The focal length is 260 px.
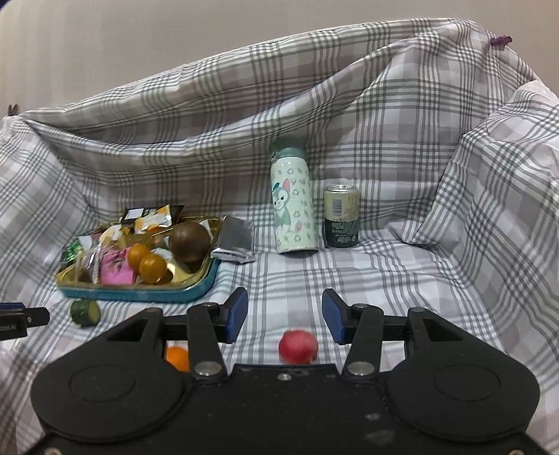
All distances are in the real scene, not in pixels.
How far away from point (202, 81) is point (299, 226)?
0.283m

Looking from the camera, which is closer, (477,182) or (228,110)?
(477,182)

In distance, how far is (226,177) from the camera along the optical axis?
48.3 centimetres

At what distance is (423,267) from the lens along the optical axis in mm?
336

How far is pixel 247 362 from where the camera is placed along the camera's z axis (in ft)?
0.782

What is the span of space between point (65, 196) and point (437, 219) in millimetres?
714

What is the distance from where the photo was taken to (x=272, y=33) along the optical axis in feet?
1.153

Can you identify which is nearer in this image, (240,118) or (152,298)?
(152,298)

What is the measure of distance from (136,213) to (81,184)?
176 millimetres

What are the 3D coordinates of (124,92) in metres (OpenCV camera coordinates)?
(-0.304, -0.259, 0.370)

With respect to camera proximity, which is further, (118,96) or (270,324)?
(118,96)

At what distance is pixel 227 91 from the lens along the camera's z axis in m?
0.388

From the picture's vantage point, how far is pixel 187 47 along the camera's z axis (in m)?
0.360

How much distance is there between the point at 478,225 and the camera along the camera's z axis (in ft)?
0.894

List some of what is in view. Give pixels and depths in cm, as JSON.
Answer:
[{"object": "bottle", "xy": [294, 207], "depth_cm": 39.8}, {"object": "silver packet", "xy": [235, 244], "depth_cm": 40.2}, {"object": "red fruit", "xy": [298, 347], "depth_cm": 22.2}, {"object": "tray", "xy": [140, 293], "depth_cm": 30.8}]

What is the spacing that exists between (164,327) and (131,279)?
300 millimetres

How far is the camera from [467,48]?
301 millimetres

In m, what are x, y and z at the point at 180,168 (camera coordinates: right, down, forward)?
(-0.197, -0.115, 0.449)
